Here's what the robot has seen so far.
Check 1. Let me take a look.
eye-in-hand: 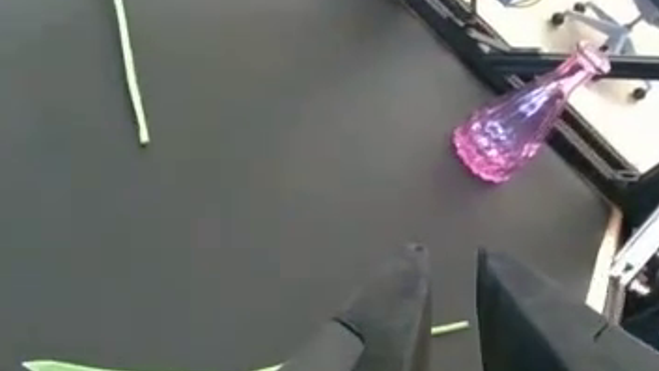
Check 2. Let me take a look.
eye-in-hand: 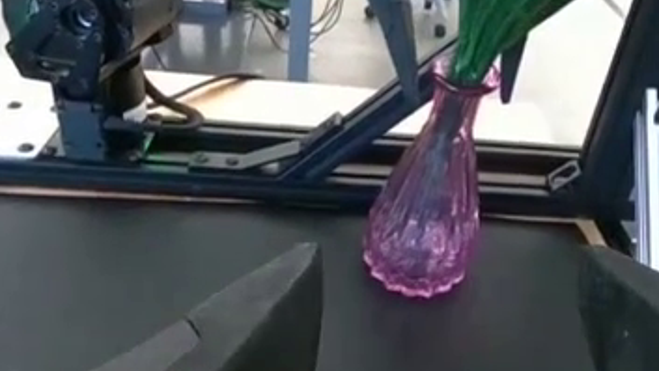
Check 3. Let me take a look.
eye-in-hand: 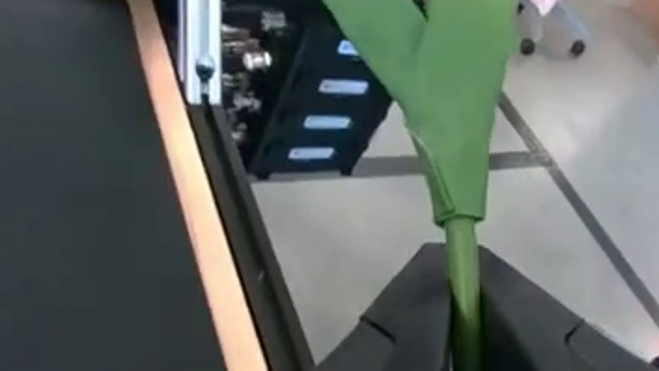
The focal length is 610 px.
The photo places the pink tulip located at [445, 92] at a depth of 4 in.
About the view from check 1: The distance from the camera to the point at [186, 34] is 18 in.
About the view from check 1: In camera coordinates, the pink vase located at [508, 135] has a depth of 20 in.
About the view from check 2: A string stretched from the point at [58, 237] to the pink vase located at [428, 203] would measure 9 in.
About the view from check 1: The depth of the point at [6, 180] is 13 in.
